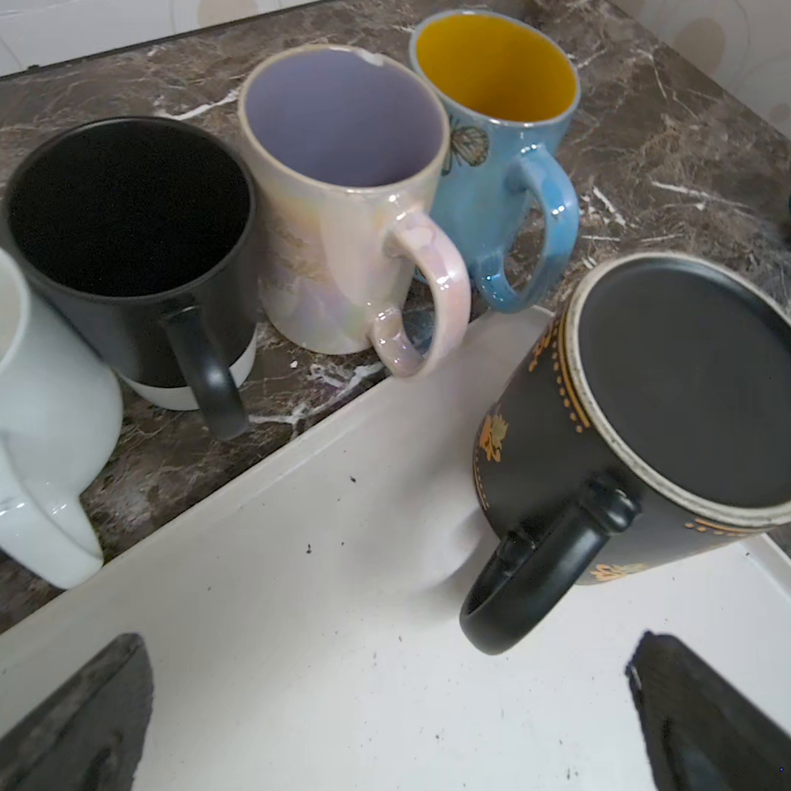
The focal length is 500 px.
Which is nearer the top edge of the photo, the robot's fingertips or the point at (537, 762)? the robot's fingertips
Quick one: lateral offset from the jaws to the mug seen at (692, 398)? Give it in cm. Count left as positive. -10.3
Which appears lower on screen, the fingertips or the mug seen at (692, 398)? the fingertips
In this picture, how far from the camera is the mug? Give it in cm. 17.0
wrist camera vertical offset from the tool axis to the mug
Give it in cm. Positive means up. +0.7
